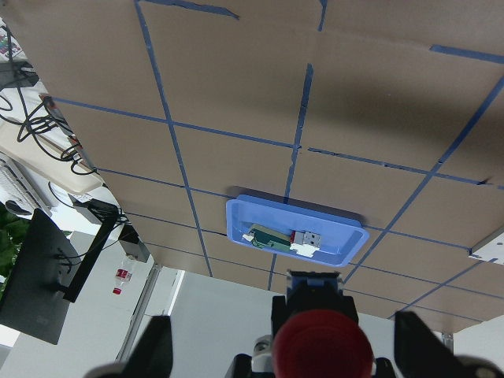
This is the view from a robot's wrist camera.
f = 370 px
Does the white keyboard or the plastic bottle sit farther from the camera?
the plastic bottle

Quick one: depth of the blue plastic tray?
36.2 inches

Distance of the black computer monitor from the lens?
42.6 inches

